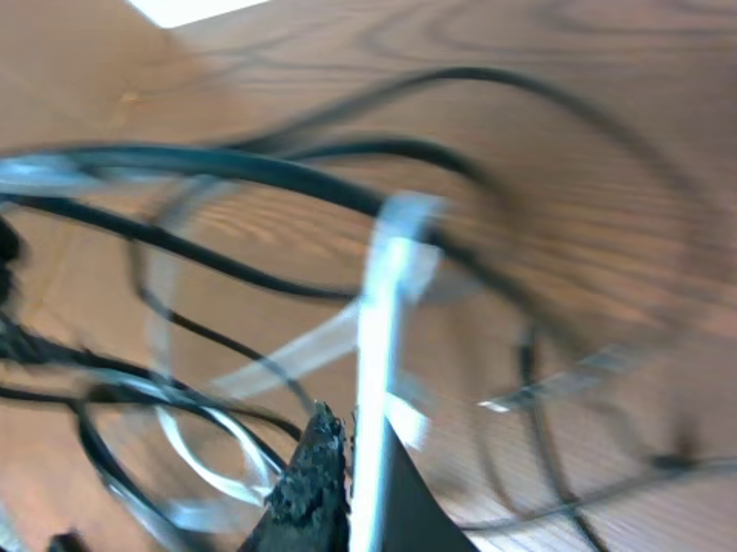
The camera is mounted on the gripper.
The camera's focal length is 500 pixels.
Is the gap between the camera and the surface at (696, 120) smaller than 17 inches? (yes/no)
yes

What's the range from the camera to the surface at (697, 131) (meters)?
0.332 meters

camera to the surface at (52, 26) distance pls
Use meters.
0.728 meters

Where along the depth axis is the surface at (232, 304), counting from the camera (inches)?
20.5 inches

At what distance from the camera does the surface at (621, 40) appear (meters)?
0.381 meters

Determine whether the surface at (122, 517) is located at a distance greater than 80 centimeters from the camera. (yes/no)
no

